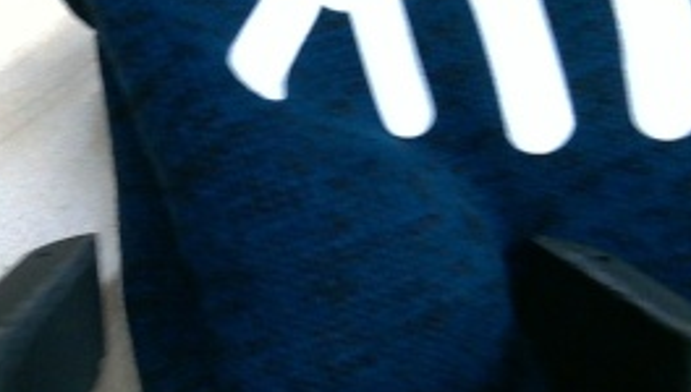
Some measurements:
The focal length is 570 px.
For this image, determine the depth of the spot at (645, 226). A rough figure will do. 0.11 m.
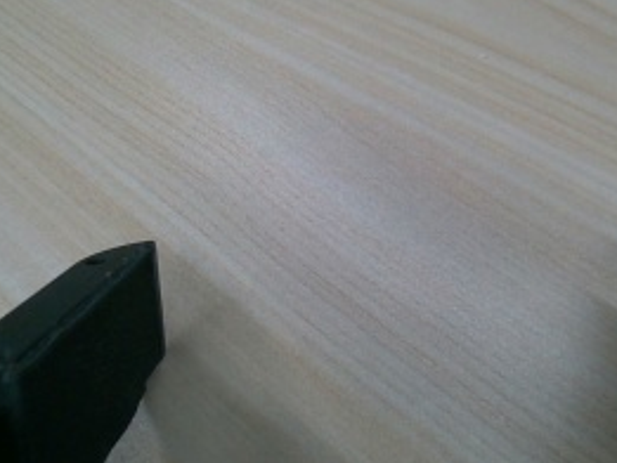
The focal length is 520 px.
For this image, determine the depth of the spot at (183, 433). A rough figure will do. 0.10 m.
